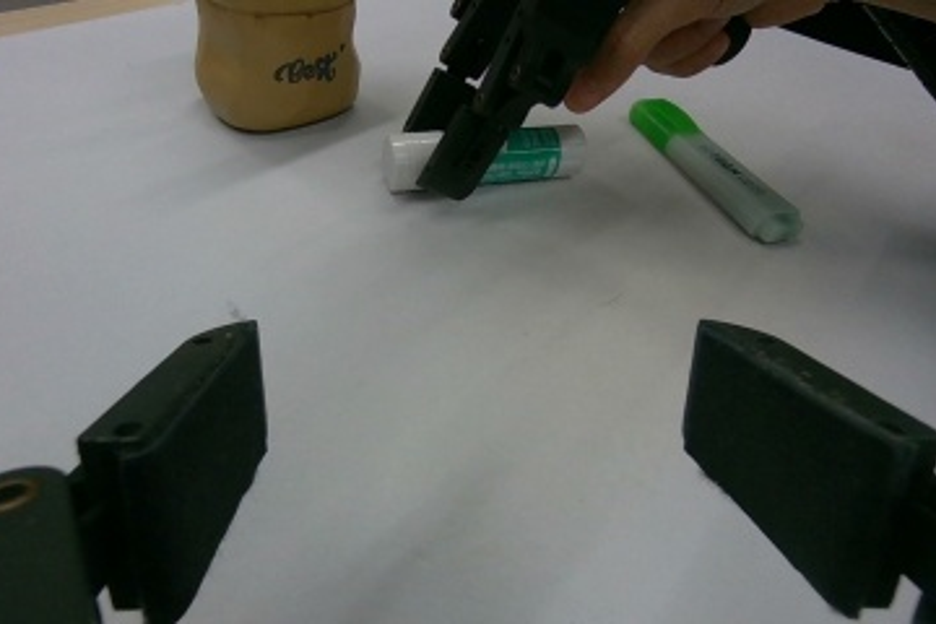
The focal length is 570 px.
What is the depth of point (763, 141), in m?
0.344
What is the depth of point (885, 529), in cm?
6.3
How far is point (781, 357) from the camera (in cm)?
8.0
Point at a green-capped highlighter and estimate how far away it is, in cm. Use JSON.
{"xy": [718, 167], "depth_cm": 28.6}
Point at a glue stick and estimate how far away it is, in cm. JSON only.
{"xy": [531, 154], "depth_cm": 26.7}
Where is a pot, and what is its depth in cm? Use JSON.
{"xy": [276, 66], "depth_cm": 26.5}
